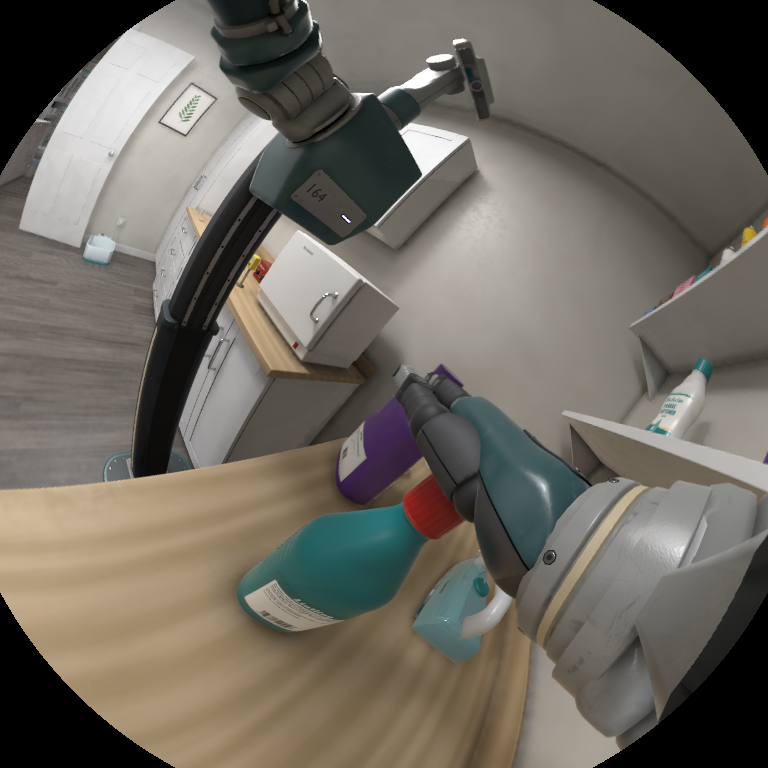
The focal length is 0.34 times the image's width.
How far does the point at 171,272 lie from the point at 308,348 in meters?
1.527

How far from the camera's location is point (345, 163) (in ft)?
0.898

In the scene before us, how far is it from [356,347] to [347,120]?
81.1cm

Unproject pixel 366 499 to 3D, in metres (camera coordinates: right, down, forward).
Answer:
(-0.032, 0.211, 0.449)

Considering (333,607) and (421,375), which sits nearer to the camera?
(333,607)

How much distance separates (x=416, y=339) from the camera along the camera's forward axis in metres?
1.091

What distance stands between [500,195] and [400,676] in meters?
1.561

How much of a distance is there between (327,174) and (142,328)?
2.014 m

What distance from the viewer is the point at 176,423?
59.8 cm

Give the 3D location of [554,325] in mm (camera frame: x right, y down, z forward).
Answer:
(654, -224, 848)

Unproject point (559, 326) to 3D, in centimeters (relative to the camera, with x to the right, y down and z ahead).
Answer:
(67.3, -22.0, 83.9)

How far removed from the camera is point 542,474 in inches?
2.64

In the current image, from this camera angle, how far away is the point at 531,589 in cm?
4.5

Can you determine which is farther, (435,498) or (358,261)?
(358,261)

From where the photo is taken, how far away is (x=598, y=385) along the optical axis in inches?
30.08

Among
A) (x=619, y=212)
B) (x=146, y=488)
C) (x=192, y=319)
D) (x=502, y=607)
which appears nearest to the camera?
(x=146, y=488)

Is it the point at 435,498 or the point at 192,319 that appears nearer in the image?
the point at 435,498

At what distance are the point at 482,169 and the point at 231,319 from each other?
136.8cm

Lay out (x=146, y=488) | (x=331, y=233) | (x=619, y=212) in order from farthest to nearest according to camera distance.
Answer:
(x=619, y=212) > (x=331, y=233) > (x=146, y=488)

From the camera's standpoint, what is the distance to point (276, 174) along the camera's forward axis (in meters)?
0.269

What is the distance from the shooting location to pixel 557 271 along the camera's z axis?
835 millimetres

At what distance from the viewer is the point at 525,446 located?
0.085 m

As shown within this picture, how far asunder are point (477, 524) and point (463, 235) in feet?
3.985
